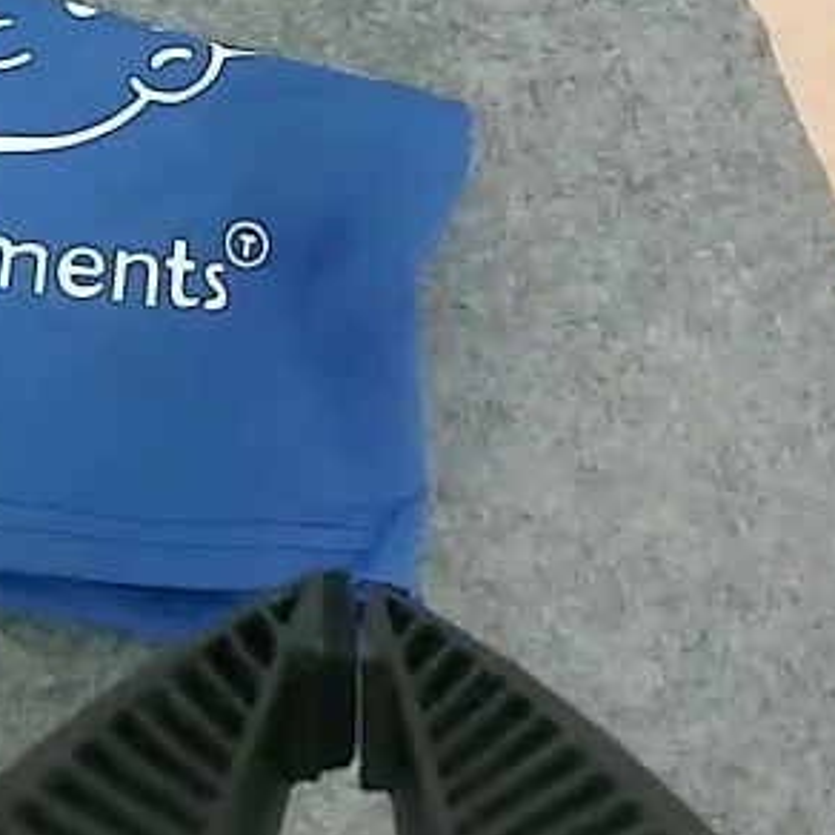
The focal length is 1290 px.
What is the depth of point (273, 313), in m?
0.328
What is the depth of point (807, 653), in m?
0.389
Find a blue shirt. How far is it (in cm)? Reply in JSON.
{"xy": [138, 416], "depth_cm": 30.8}
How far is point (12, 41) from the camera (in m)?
0.331
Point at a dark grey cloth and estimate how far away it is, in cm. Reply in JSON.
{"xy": [710, 513], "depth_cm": 39.1}
